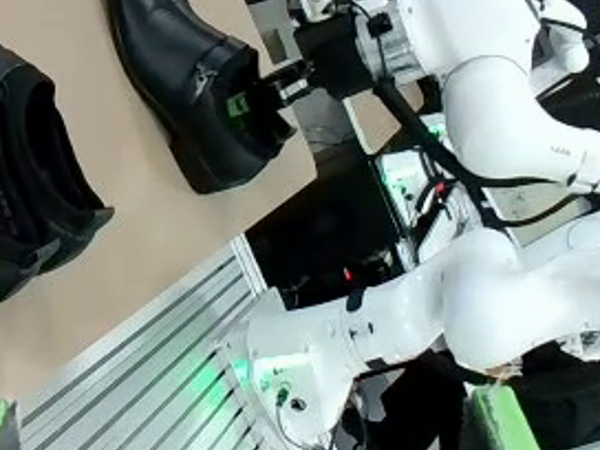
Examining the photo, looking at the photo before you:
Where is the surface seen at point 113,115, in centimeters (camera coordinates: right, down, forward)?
(-18.2, -10.7, 76.4)

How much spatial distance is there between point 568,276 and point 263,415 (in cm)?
45.1

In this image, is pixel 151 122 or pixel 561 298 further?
pixel 561 298

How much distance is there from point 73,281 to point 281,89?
1.223ft

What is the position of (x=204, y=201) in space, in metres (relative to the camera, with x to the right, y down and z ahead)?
(-0.105, -0.025, 0.877)

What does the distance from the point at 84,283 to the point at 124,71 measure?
0.910 ft

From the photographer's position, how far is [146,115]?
32.49 inches

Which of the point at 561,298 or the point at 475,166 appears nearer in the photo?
the point at 475,166

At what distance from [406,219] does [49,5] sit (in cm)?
162.5

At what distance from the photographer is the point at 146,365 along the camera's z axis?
0.917 metres

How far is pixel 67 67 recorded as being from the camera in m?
0.718

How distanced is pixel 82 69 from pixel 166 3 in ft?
0.547

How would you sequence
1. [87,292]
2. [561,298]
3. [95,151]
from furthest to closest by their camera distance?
1. [561,298]
2. [95,151]
3. [87,292]

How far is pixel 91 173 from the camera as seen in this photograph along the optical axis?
2.295 ft

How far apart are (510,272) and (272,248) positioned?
4.516ft

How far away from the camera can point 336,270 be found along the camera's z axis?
7.521 feet

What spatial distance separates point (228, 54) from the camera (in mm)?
853

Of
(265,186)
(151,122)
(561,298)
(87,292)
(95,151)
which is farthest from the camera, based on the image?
(265,186)

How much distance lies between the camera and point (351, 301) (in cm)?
111.4

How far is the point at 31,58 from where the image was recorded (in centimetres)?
67.1

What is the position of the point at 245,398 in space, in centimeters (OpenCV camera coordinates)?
(-7.3, 24.0, 108.9)

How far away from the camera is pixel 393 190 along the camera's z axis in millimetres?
2195
